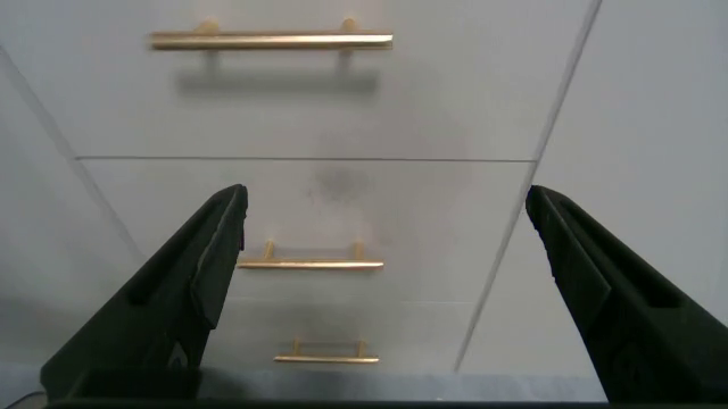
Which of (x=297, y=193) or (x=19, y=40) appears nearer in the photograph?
(x=19, y=40)

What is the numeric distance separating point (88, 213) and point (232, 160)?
171 mm

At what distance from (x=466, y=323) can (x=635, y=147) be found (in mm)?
336

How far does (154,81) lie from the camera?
27.1 cm

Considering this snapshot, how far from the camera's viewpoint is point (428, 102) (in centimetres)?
28.9

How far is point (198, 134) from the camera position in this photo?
304 mm

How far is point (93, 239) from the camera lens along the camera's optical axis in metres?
0.40

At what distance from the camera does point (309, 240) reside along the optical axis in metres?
0.41

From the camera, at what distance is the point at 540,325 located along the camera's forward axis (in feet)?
1.84

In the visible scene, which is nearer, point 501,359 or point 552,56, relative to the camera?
point 552,56

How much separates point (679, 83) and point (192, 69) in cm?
36.1

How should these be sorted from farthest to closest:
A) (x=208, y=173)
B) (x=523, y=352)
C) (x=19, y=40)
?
1. (x=523, y=352)
2. (x=208, y=173)
3. (x=19, y=40)

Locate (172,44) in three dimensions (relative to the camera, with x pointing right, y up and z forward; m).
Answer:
(-0.116, 0.095, 0.226)

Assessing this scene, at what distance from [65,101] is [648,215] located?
54.1cm

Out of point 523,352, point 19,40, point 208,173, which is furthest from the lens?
point 523,352

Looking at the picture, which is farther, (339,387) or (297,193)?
(339,387)

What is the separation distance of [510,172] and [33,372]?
1.00 m

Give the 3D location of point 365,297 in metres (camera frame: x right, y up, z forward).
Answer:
(0.004, -0.127, 0.495)

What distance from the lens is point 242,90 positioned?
0.911ft

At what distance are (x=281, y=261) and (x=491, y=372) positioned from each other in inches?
20.28

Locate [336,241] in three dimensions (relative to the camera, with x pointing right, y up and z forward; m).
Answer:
(-0.029, -0.044, 0.409)

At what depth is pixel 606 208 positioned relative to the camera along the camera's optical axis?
37.9 cm

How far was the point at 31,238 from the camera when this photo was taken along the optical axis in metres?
0.40
